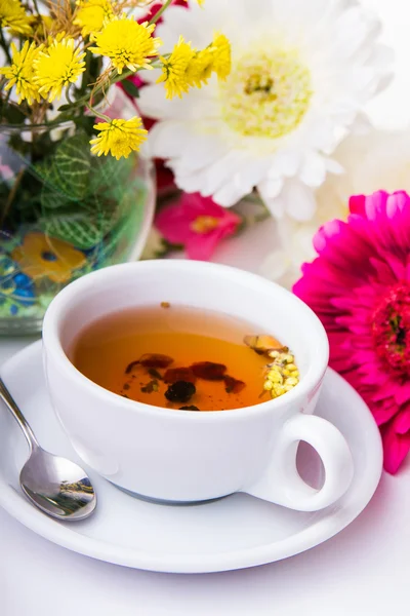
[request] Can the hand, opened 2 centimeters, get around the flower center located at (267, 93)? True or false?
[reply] false
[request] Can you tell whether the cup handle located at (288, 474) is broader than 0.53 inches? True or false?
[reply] true
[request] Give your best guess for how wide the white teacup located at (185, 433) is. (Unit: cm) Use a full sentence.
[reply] The real-world width of the white teacup located at (185, 433) is close to 8.0 centimeters.
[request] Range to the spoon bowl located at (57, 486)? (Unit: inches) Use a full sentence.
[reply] From the viewpoint of this photo, the spoon bowl located at (57, 486) is 17.3 inches away.
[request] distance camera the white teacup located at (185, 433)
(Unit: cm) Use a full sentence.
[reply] In camera coordinates, the white teacup located at (185, 433) has a depth of 40.7 centimeters.
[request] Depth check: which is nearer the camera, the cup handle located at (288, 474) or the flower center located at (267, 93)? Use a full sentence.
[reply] Out of the cup handle located at (288, 474) and the flower center located at (267, 93), closest to the camera is the cup handle.
